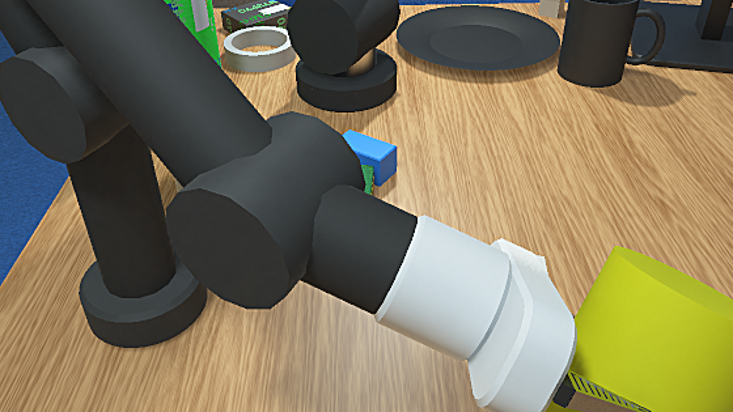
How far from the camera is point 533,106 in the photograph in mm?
776

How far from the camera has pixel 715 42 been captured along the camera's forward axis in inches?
35.02

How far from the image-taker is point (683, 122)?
2.441ft

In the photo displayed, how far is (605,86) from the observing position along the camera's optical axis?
81.2 cm

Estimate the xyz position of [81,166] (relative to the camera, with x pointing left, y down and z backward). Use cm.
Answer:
(18.1, -2.5, -41.4)

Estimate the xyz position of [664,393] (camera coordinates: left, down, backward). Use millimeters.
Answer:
(-131, 82, -299)

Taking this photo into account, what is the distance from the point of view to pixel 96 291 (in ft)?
1.616

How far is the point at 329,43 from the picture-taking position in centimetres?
72.4

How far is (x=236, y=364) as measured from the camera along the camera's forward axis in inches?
19.01

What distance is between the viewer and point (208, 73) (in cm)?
31.7

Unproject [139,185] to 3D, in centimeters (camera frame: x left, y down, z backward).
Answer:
(15.2, -1.4, -43.8)

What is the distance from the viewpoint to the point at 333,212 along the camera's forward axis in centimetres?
31.3
